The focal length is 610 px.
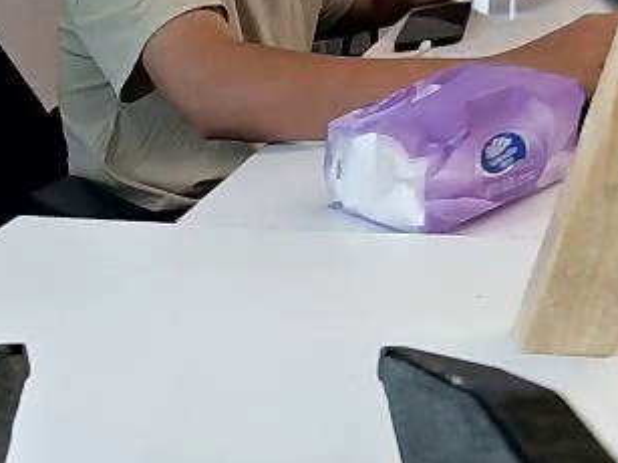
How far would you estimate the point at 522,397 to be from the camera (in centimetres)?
7.2

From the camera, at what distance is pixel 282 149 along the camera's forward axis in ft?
1.918

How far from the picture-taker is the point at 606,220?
0.228m

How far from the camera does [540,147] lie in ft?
1.319

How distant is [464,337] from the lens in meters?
0.292

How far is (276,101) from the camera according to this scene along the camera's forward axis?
0.574 m

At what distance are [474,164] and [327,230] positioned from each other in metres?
0.093

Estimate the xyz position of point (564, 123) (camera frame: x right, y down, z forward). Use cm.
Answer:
(14.7, -6.0, 40.8)

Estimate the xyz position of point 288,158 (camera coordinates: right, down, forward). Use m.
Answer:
(-0.019, -0.063, 0.553)

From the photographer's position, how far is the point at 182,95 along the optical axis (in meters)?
0.618

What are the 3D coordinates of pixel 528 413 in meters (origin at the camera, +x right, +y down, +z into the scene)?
(0.023, 0.020, 0.069)

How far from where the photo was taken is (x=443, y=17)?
91.7cm

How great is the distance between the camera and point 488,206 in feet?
1.288
